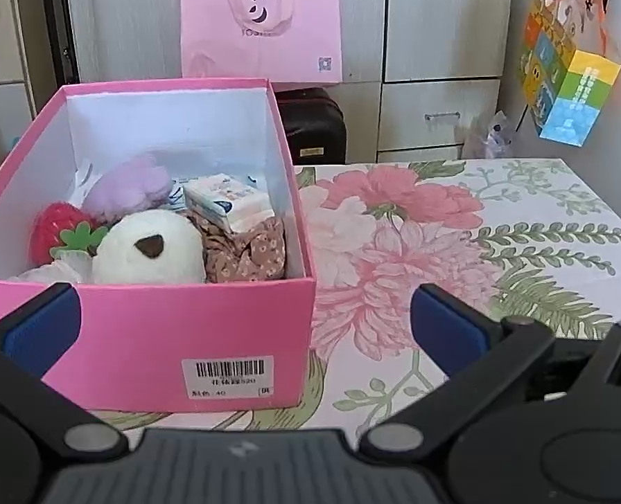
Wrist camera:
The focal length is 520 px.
deeper of the soft toys @ x=150, y=251 and the pink box @ x=124, y=336	The soft toys.
deeper of the surface at x=91, y=369 and the surface at x=548, y=183	The surface at x=548, y=183.
deeper of the surface at x=387, y=340 and the surface at x=159, y=376	The surface at x=387, y=340.
deeper of the surface at x=254, y=292 and the surface at x=579, y=252	The surface at x=579, y=252.
estimated depth of the surface at x=502, y=10	1.134 metres.
real distance the surface at x=91, y=369 to the pink box @ x=124, y=336	0.040 metres.
real distance the soft toys @ x=150, y=251 to the surface at x=502, y=10	1.177 metres.
3D distance between the surface at x=579, y=252 and the surface at x=387, y=340	0.228 metres.
